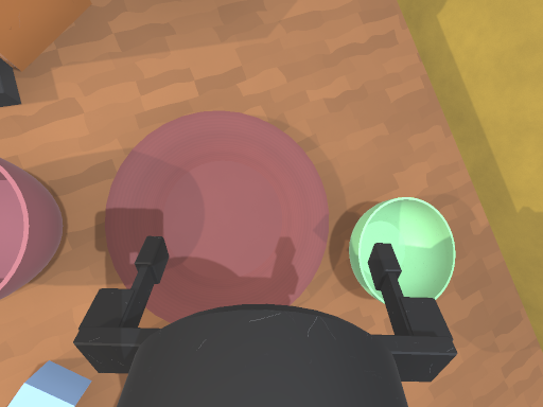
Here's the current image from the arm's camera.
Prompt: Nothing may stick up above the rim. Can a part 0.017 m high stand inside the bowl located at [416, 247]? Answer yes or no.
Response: yes

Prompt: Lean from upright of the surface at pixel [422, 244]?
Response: 35 deg

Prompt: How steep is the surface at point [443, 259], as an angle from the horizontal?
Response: 84 deg

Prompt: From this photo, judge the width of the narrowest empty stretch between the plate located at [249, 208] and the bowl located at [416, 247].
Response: 0.017 m

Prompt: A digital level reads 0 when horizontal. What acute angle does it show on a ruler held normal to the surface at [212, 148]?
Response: 65 deg

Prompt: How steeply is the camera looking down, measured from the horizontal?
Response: 76 deg

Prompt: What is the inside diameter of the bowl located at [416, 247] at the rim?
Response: 0.081 m

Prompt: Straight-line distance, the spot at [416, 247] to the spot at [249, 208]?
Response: 0.150 m

